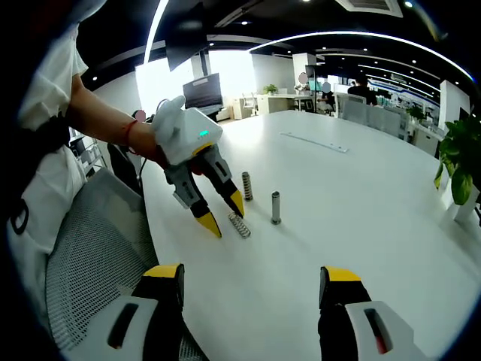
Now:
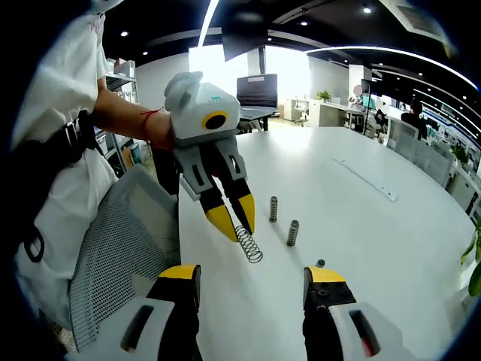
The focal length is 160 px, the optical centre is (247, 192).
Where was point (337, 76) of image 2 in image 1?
[281, 68]
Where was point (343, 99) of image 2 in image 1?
[290, 88]
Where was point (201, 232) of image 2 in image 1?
[168, 214]
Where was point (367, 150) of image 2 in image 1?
[314, 123]
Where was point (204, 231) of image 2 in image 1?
[170, 212]
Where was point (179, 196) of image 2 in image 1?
[144, 192]
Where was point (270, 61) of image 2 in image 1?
[213, 65]
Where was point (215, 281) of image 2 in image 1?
[187, 249]
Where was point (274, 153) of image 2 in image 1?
[225, 141]
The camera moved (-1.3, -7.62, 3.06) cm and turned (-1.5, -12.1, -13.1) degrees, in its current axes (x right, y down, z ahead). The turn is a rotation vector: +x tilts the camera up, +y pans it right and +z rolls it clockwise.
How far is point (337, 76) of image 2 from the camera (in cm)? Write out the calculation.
Same point in image 1: (281, 68)
Lens distortion: too large to triangulate
Estimated depth ≈ 373.4 cm
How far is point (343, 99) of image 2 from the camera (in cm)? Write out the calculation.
Same point in image 1: (290, 88)
Lens distortion: too large to triangulate
Estimated depth ≈ 423.9 cm
